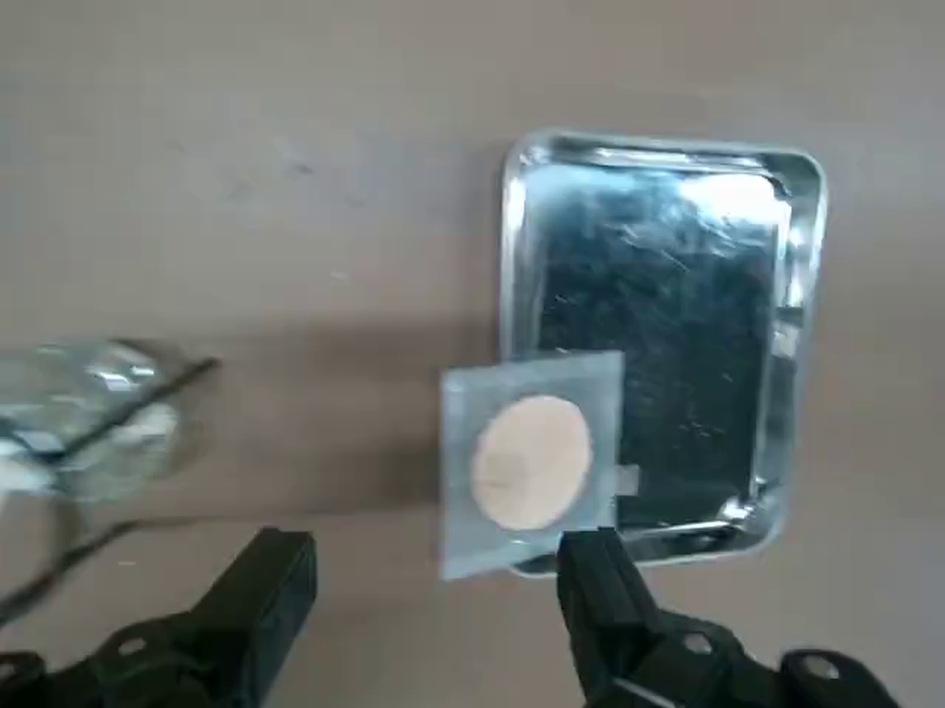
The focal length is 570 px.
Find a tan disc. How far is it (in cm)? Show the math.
Pixel: (530, 459)
Edges: (531, 397), (531, 530)
Size in pixels = 530 - 397 = 133 px
Real size ≈ 8.3 cm
Distance = focal length × real size / size in pixels = 570 × 8.3 / 133 = 35.6 cm
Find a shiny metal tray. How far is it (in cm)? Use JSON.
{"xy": [665, 295], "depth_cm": 35.9}
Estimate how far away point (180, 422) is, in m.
0.308
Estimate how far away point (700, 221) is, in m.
0.354
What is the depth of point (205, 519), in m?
0.321
